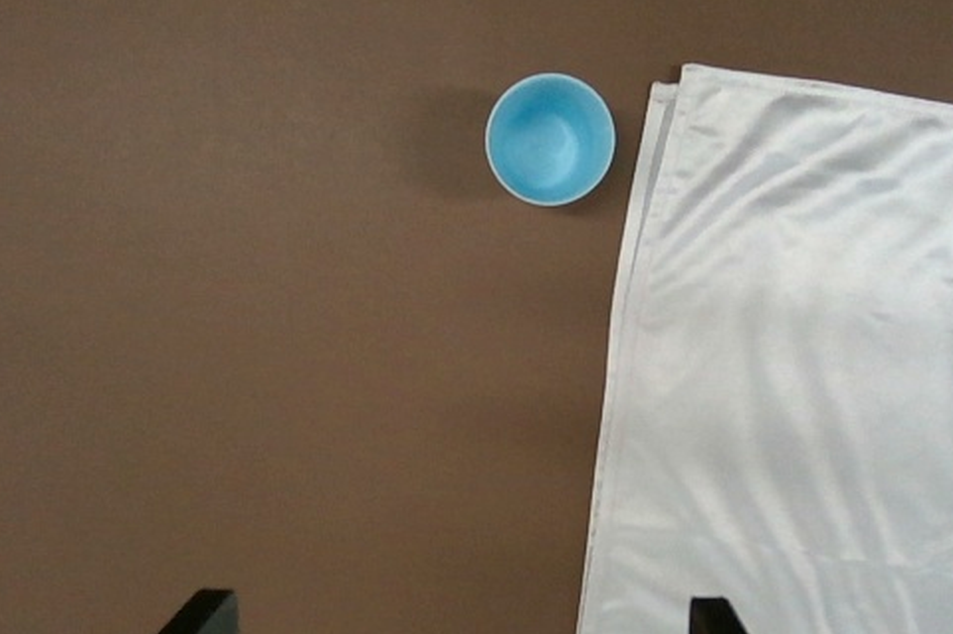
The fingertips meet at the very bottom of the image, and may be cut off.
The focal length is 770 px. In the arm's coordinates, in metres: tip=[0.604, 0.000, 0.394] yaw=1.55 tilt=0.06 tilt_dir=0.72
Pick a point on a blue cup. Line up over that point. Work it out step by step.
Blue cup: pixel (549, 133)
Where the gripper would land: (477, 355)
Error right in the picture ≈ 0.054 m
Error up in the picture ≈ 0.155 m
Picture right, in the arm's axes = (cos(yaw), sin(yaw)) = (cos(1.55), sin(1.55)) = (0.021, 1.000)
Picture up, in the arm's axes = (-sin(yaw), cos(yaw)) = (-1.000, 0.021)
Move = error right * picture right + error up * picture up = 0.054 * (0.021, 1.000) + 0.155 * (-1.000, 0.021) = (-0.154, 0.057) m
Target = tip + move = (0.604, 0.000) + (-0.154, 0.057) = (0.450, 0.057) m
Distance to move = sqrt((-0.154)^2 + 0.057^2) = 0.164 m
Lined up already (within 0.02 m)? 0.164 >= 0.02, so no
